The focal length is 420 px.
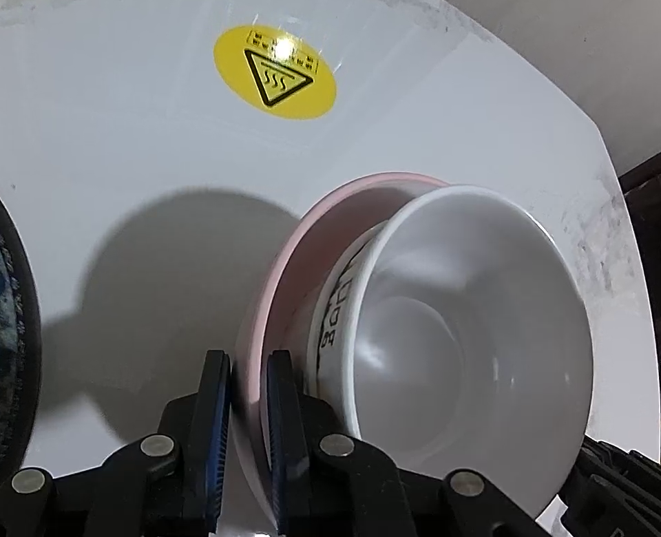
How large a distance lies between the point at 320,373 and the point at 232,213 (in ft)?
0.474

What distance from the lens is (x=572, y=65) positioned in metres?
1.270

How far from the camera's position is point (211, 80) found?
25.4 cm

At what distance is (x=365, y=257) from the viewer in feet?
0.367

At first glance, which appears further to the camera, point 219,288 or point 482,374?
point 219,288

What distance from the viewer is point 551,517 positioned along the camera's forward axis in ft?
0.976

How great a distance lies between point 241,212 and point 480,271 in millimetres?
134

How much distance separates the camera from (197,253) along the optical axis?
0.211 m

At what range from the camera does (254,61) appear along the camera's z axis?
28.0 centimetres

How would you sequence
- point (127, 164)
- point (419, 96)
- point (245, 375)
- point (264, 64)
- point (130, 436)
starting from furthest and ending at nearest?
point (419, 96)
point (264, 64)
point (127, 164)
point (130, 436)
point (245, 375)

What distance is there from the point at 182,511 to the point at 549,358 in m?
0.152

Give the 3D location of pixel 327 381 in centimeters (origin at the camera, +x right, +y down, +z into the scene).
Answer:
(0.0, 2.8, 10.4)

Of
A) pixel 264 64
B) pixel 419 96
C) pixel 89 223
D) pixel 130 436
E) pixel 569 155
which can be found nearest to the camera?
pixel 130 436

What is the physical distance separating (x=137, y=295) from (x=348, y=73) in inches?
9.90

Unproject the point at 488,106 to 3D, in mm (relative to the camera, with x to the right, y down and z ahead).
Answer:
(191, -184, 448)

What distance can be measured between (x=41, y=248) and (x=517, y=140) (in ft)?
1.587

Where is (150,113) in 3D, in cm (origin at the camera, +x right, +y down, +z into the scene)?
(-10.4, -9.2, 22.2)

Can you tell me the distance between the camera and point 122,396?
0.169 metres

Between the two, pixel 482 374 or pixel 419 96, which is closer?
pixel 482 374

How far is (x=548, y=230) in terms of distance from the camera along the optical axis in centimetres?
42.0

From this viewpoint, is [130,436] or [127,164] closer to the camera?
[130,436]

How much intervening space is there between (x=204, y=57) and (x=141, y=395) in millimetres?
223

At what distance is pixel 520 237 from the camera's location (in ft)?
0.497
